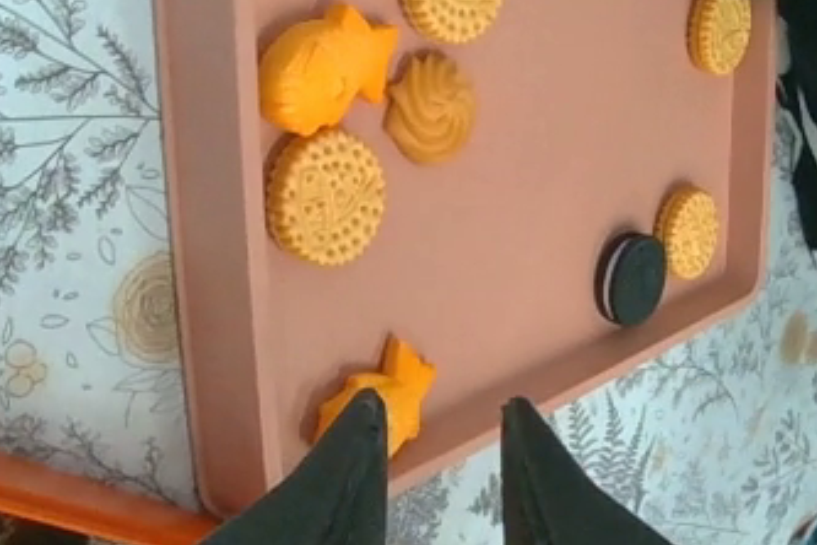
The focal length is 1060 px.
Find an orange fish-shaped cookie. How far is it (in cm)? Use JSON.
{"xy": [329, 52], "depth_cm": 34.4}
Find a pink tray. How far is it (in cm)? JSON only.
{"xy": [612, 123], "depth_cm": 49.4}
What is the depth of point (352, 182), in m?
0.37
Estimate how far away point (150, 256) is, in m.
0.35
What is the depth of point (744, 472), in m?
0.72
